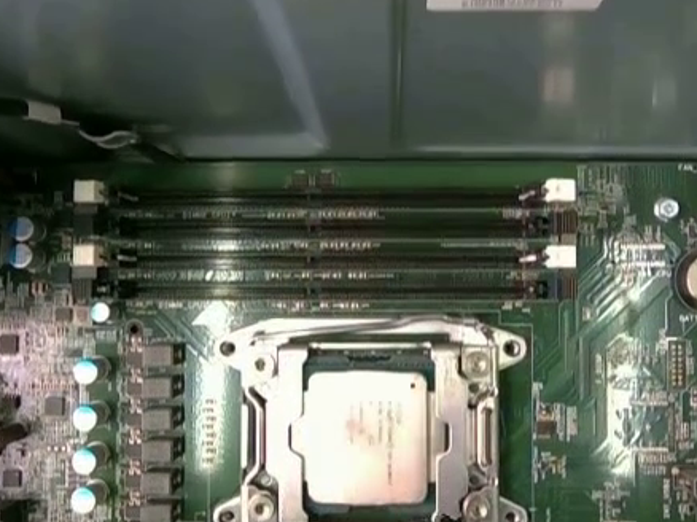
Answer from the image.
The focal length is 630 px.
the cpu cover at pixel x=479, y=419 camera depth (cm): 19.8
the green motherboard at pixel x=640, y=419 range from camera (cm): 20.1
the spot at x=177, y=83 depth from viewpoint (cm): 16.0
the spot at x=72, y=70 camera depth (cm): 15.4
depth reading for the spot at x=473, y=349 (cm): 20.1
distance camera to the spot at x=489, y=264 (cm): 20.6
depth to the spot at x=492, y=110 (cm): 16.7
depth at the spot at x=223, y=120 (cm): 18.7
